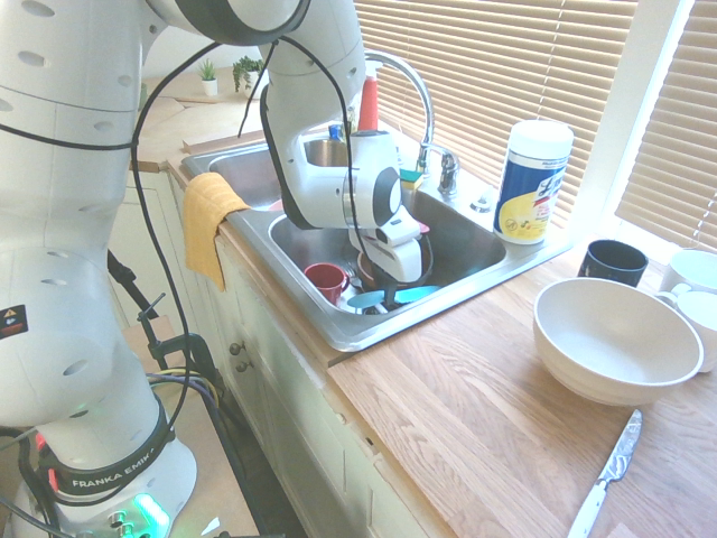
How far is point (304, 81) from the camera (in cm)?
47.8
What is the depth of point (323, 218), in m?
0.68
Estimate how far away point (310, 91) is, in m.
0.49
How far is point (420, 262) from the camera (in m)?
0.77
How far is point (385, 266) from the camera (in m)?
0.81
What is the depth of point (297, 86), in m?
0.48
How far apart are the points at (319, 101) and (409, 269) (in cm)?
34.6
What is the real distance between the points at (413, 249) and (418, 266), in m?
0.03
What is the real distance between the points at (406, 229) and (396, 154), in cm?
12.5
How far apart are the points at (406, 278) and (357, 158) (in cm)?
22.2
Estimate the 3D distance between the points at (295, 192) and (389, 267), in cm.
22.9
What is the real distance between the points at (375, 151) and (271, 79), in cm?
23.1
